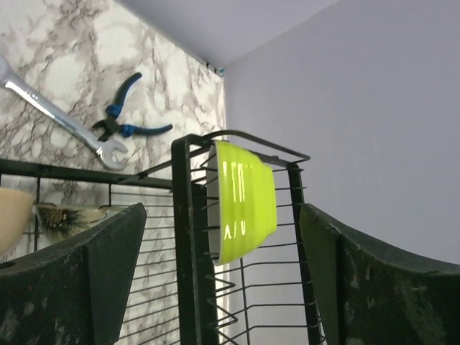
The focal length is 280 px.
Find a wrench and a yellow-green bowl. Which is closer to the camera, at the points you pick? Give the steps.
Wrench: at (13, 82), depth: about 35.0 cm
Yellow-green bowl: at (245, 215), depth: about 20.5 cm
Depths: 20.5 < 35.0
Answer: yellow-green bowl
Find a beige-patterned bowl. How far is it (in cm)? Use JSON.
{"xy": [16, 203], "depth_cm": 24.1}
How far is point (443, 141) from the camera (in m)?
0.421
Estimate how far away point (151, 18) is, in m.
0.590
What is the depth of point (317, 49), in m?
0.597
